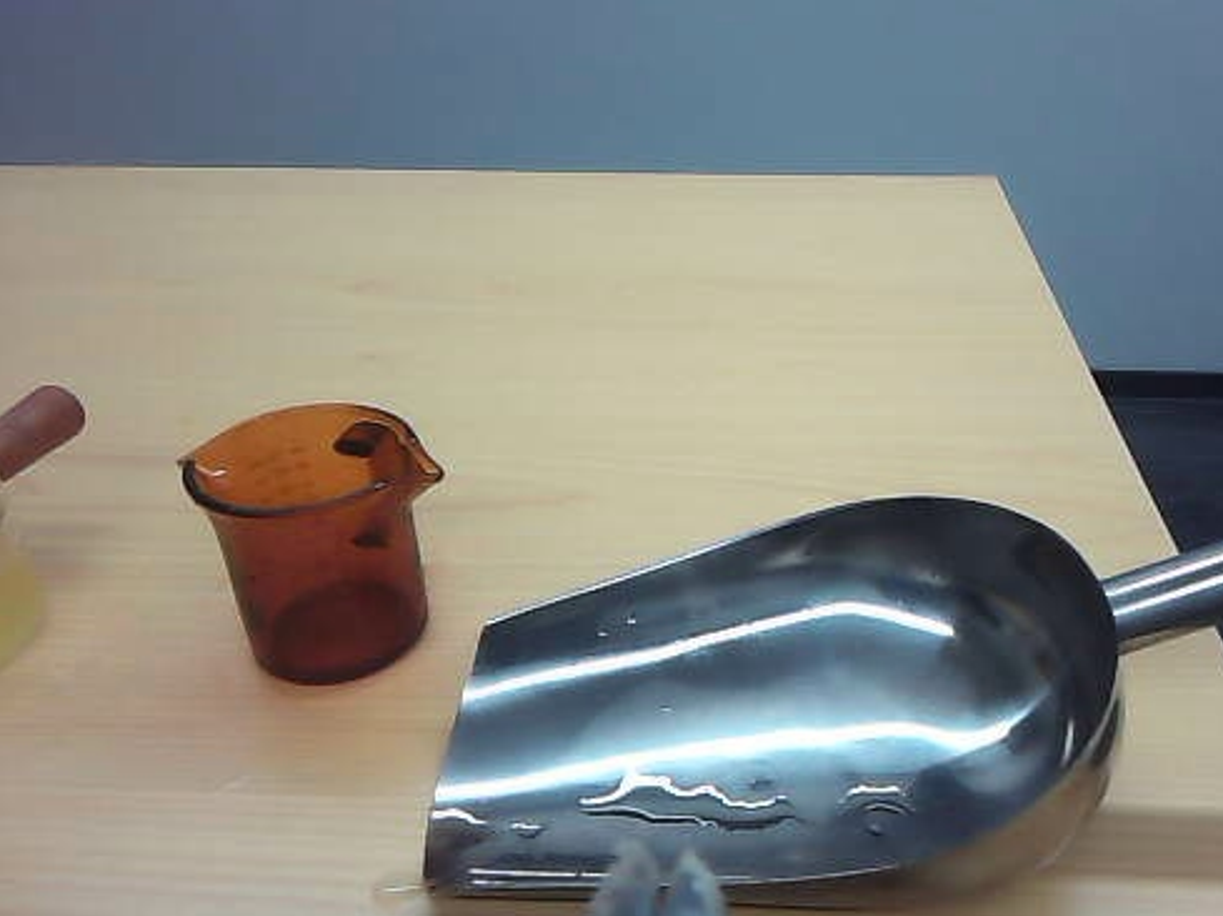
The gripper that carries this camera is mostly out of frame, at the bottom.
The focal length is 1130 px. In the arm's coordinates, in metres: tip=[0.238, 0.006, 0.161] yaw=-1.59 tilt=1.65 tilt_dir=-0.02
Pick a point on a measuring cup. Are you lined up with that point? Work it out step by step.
Measuring cup: pixel (308, 581)
Where the gripper would land if lowered straight down: below the image
Gap right in the image ≈ -0.120 m
Gap up in the image ≈ 0.184 m
Image right, in the arm's axes = (cos(yaw), sin(yaw)) = (cos(-1.59), sin(-1.59)) = (-0.019, -1.000)
Image up, in the arm's axes = (-sin(yaw), cos(yaw)) = (1.000, -0.019)
Move = gap right * image right + gap up * image up = -0.120 * (-0.019, -1.000) + 0.184 * (1.000, -0.019) = (0.186, 0.117) m
Target = tip + move = (0.238, 0.006) + (0.186, 0.117) = (0.424, 0.123) m
Distance to move = sqrt(0.186^2 + 0.117^2) = 0.220 m
Lined up (within 0.02 m)? 0.220 >= 0.02, so no
